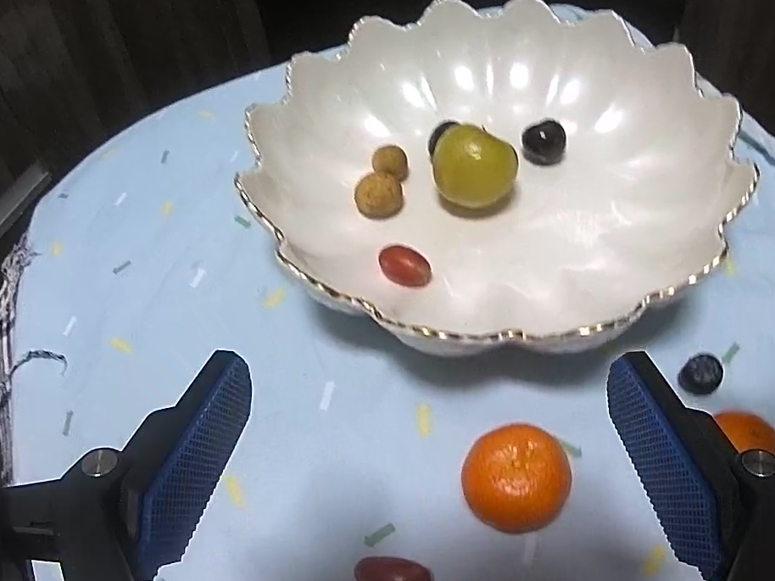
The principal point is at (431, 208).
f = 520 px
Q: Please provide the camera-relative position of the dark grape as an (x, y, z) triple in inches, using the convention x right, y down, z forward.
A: 2.8, -1.9, 12.4
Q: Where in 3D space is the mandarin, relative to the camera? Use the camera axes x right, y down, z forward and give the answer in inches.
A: 1.3, 3.8, 6.9
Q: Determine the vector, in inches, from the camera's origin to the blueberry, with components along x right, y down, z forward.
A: 5.1, 2.9, 8.5
